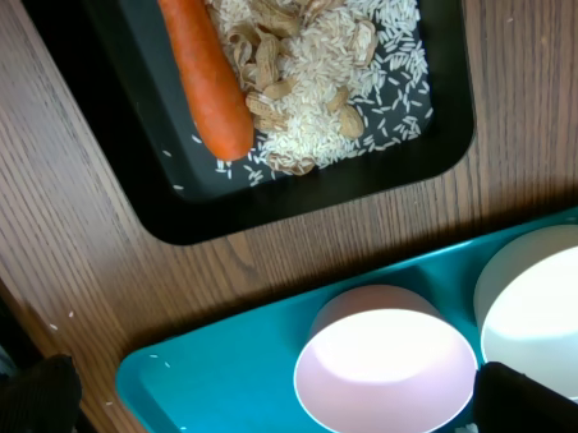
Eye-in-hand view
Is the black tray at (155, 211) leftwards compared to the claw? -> yep
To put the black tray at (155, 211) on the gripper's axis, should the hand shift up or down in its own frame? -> down
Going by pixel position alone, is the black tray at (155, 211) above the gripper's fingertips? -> yep
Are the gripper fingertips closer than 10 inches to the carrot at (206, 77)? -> yep
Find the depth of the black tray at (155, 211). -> about 9.8 inches
